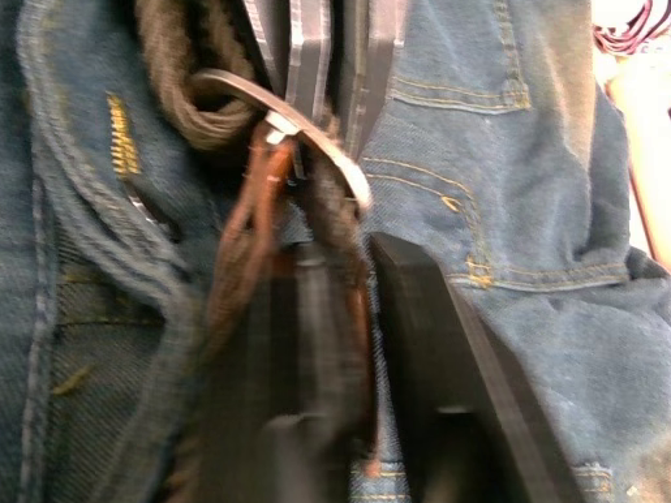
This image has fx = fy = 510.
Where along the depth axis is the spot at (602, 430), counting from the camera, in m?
0.263
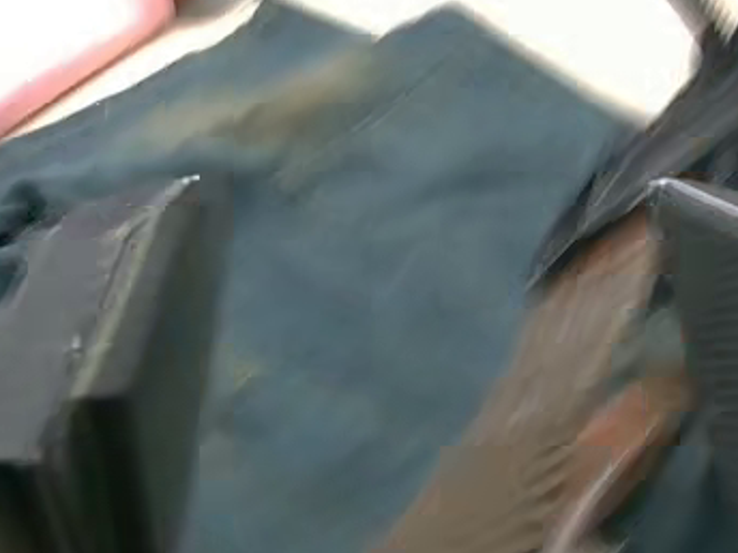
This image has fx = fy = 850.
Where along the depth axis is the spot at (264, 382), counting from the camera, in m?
0.331
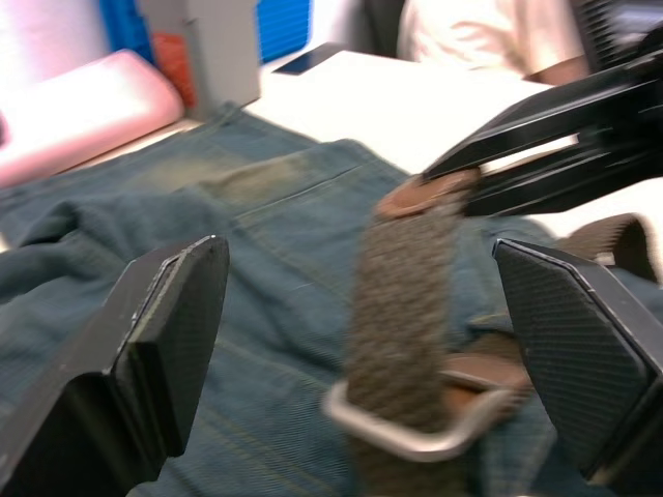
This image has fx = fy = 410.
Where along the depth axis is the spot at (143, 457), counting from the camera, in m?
0.065
